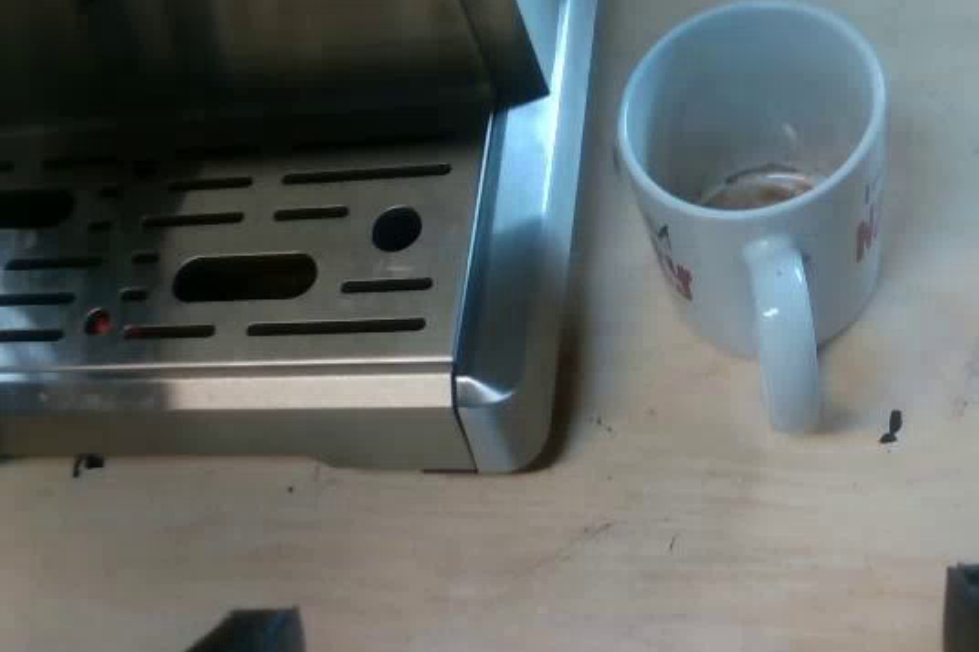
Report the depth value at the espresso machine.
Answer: Around 42.6 centimeters.
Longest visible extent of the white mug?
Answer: Around 12.0 centimeters.
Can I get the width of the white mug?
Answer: Around 7.8 centimeters.
